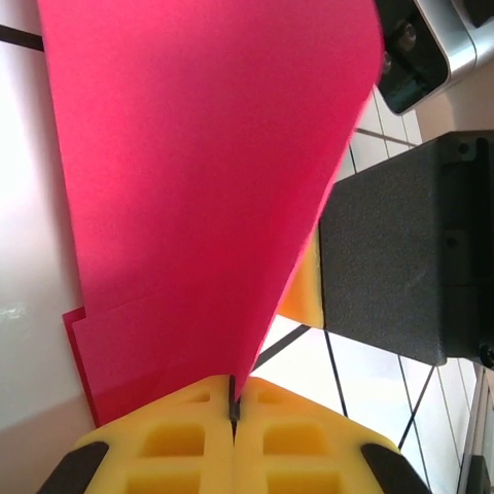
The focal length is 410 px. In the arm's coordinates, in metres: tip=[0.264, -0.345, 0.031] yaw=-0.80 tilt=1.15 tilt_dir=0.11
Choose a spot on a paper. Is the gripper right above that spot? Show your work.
Paper: at (200, 185)
Going straight down, the gripper lands at: (171, 397)
Gap right in the image ≈ -0.006 m (measured parallel to the ground, though from here the point appears right of the landing spot)
Gap up in the image ≈ 0.055 m
Image right, in the arm's axes = (cos(yaw), sin(yaw)) = (cos(-0.80), sin(-0.80)) = (0.697, -0.717)
Image up, in the arm's axes = (-sin(yaw), cos(yaw)) = (0.717, 0.697)
Move = gap right × image right + gap up × image up = -0.006 × (0.697, -0.717) + 0.055 × (0.717, 0.697) = (0.035, 0.043) m
New position = tip + move = (0.264, -0.345) + (0.035, 0.043) = (0.299, -0.302) m
Length of the move = √(0.035² + 0.043²) = 0.055 m
Lined up (within 0.02 m)? 0.055 ≥ 0.02, so no
